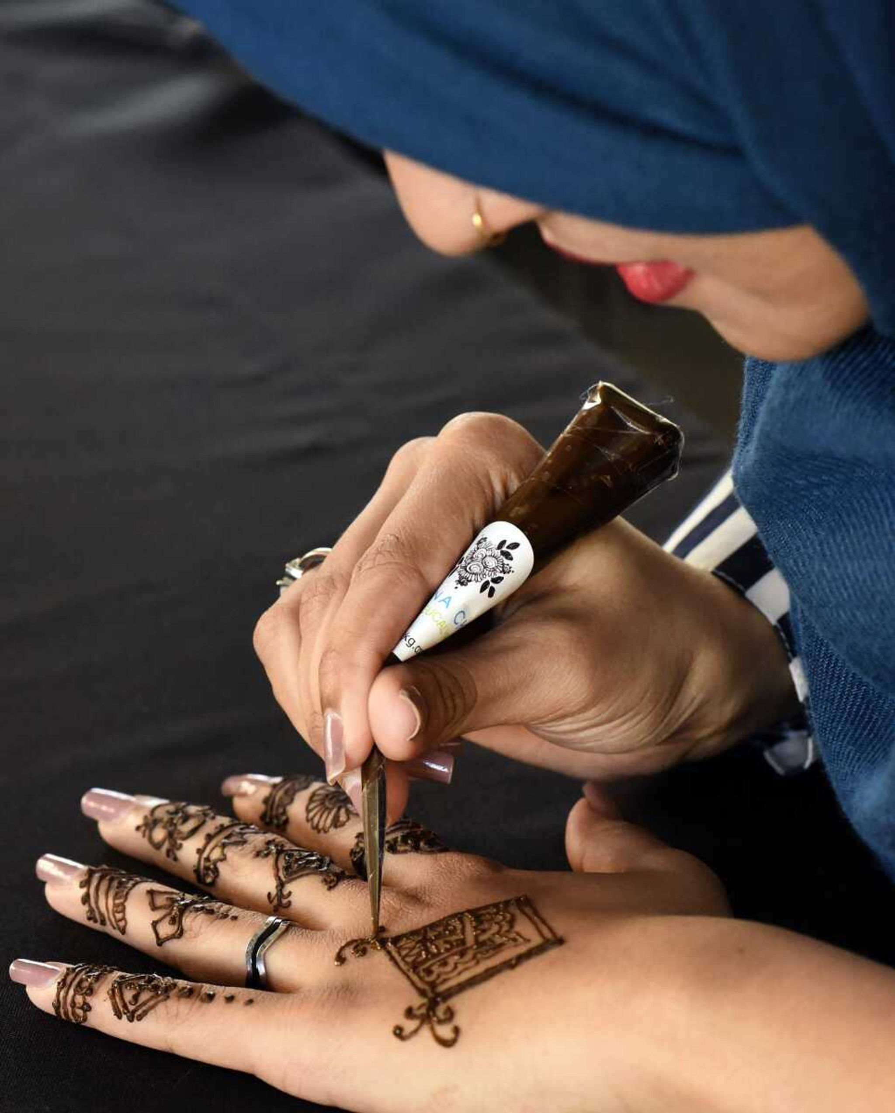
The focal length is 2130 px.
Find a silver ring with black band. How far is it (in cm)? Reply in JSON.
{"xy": [261, 951], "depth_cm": 52.5}
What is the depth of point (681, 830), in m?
0.555
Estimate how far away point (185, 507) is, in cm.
69.9
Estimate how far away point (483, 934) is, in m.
0.508
